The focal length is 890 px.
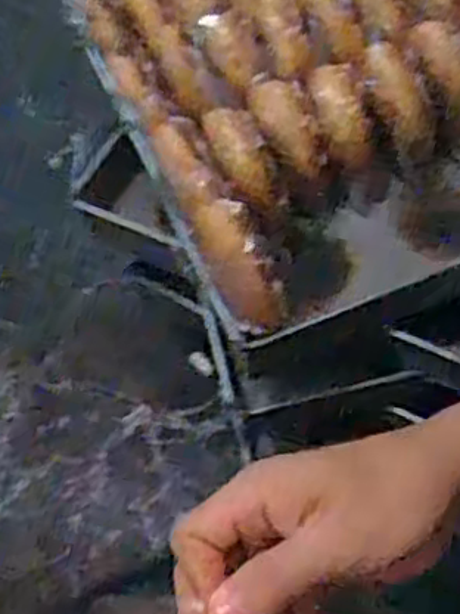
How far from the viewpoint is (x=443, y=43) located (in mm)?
689

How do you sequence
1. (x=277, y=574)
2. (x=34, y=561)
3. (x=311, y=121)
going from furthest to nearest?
1. (x=34, y=561)
2. (x=311, y=121)
3. (x=277, y=574)

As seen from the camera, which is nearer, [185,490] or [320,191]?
[320,191]

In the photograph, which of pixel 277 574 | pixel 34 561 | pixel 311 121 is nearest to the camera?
pixel 277 574

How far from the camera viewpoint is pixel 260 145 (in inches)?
25.68

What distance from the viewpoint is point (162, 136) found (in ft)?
2.163

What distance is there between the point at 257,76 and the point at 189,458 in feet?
1.264

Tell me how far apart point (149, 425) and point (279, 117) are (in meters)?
0.369

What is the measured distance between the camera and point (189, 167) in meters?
0.638

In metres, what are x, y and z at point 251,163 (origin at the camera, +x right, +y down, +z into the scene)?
(0.016, -0.106, 0.656)

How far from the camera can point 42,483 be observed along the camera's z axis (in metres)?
0.887

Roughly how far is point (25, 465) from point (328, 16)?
1.703 feet

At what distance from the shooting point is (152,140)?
0.680 metres

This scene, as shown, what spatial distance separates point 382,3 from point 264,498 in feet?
1.653

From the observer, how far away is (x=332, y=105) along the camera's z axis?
0.662 m

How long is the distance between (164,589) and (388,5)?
21.86 inches

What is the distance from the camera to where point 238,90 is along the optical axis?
2.295 feet

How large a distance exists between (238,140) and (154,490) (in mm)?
385

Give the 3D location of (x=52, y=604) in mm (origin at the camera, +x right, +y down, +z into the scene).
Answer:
(-165, 276, 833)

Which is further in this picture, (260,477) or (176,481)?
(176,481)

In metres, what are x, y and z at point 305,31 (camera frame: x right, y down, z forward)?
(0.060, -0.216, 0.697)

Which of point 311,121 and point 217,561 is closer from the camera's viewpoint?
point 217,561

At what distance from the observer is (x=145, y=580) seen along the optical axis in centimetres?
84.6
